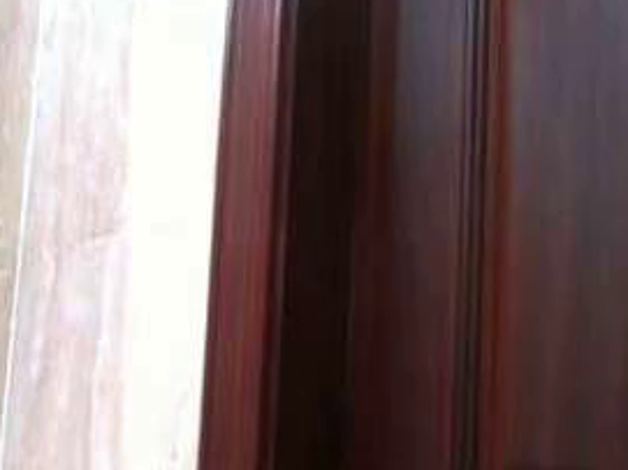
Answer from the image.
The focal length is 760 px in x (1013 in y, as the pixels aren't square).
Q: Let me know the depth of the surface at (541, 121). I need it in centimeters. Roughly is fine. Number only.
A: 63
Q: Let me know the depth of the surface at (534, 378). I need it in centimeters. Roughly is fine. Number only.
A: 59
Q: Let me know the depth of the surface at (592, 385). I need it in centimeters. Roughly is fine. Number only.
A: 56
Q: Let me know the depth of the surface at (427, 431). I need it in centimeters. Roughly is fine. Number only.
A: 64
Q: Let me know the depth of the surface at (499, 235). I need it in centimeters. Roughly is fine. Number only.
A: 63
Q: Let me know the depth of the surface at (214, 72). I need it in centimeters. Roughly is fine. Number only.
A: 77
